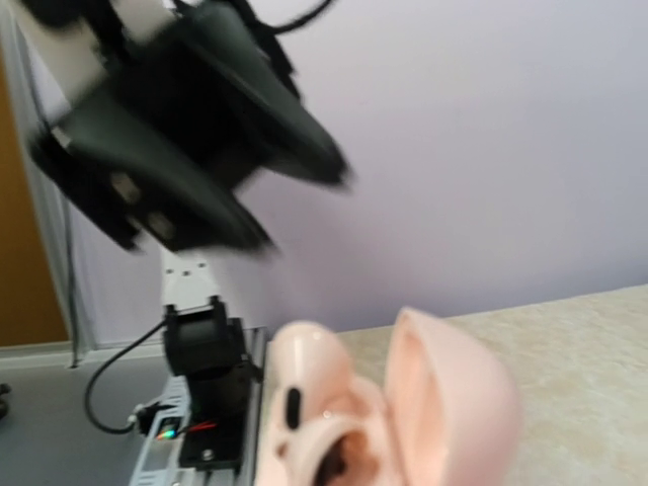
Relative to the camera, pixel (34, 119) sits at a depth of 27 inches.
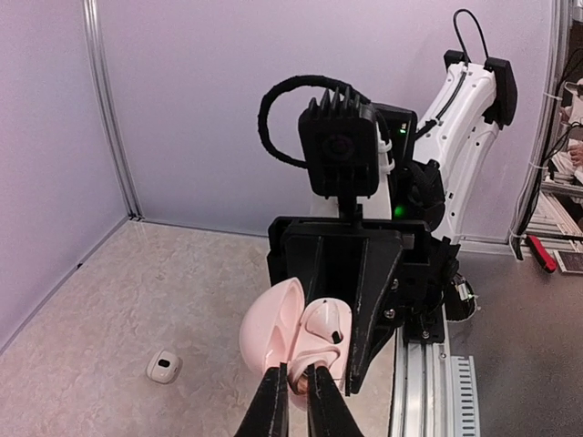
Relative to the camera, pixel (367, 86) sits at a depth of 22 inches.
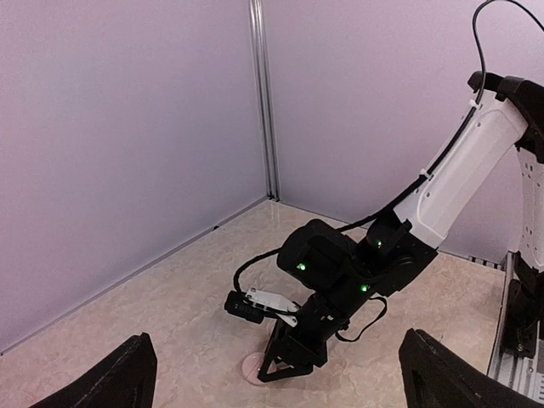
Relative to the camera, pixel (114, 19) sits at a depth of 19 inches.
